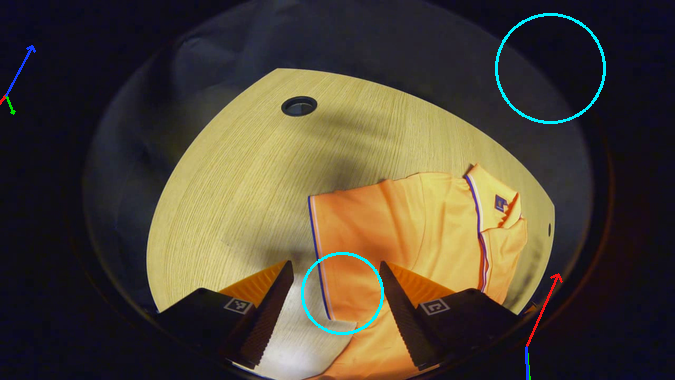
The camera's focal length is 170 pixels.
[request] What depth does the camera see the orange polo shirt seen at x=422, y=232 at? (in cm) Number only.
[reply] 15.3
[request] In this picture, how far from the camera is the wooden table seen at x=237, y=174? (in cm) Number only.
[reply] 17.0
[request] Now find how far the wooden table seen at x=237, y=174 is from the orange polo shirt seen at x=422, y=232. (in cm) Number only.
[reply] 21.5
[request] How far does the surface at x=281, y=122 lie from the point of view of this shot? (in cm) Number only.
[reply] 20.2
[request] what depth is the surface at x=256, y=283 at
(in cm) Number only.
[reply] 9.6
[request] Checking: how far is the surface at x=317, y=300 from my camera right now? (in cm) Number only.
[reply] 13.2
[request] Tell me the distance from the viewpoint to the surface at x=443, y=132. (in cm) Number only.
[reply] 21.1
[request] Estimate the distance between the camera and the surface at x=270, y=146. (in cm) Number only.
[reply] 18.6
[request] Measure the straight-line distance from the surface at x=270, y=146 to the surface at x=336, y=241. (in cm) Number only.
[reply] 14.4
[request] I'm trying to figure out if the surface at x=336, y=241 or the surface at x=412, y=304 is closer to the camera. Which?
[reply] surface at x=412, y=304
